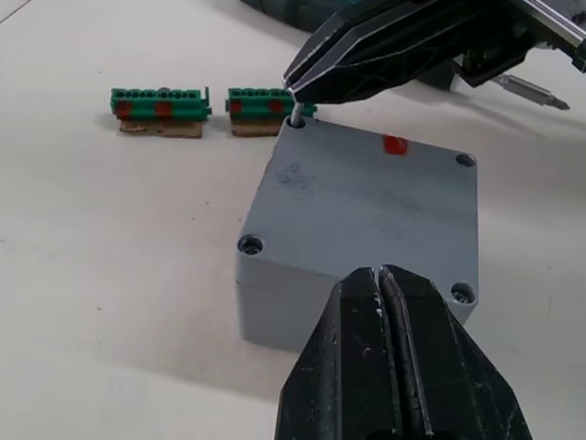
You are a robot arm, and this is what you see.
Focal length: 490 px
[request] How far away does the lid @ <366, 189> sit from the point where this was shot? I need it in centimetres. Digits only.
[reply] 17.1
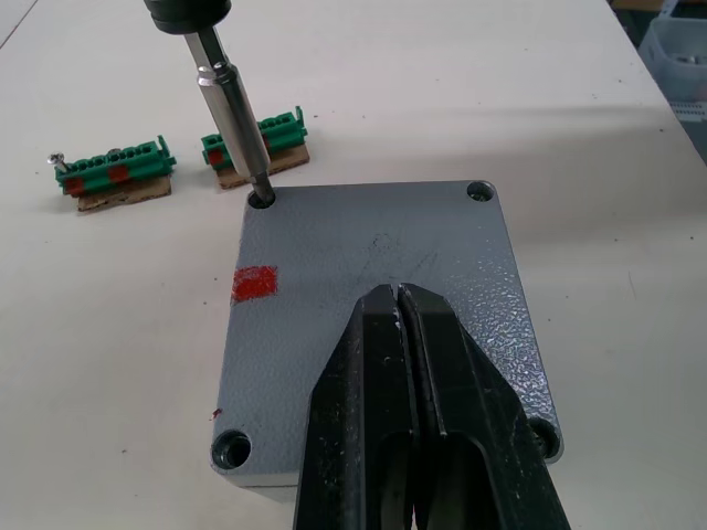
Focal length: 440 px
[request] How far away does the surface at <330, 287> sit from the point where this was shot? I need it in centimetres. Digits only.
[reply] 10.6
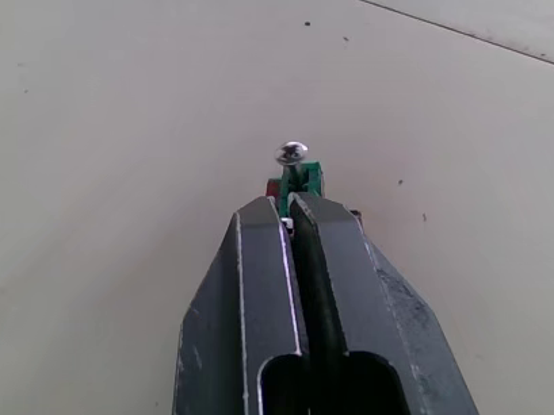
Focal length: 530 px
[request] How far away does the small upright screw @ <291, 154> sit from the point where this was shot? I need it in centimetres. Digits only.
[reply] 10.6
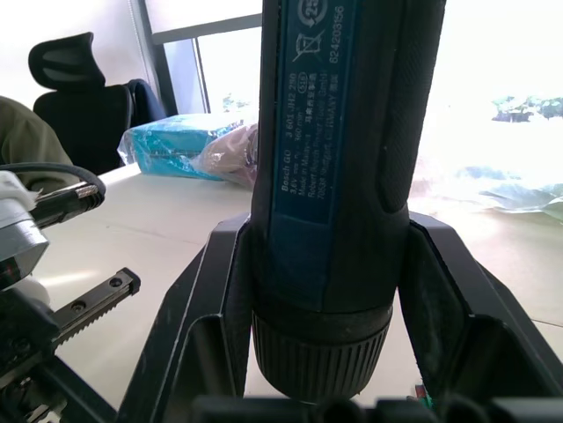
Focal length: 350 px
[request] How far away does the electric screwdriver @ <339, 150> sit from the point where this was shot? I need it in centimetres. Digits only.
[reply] 6.3
